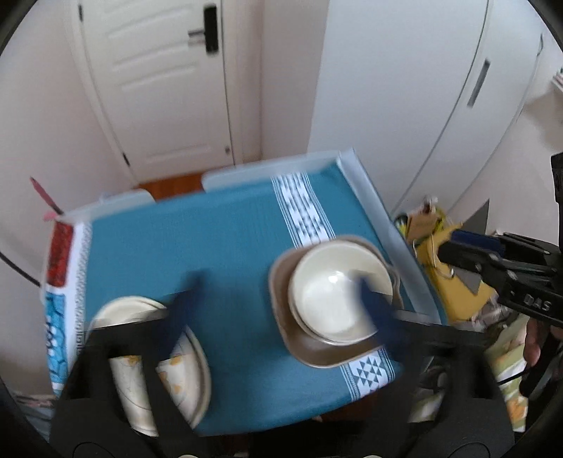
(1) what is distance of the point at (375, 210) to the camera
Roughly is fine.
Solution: 35cm.
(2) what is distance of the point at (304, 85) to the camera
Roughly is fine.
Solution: 45cm.
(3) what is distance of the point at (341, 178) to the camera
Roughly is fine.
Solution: 41cm.
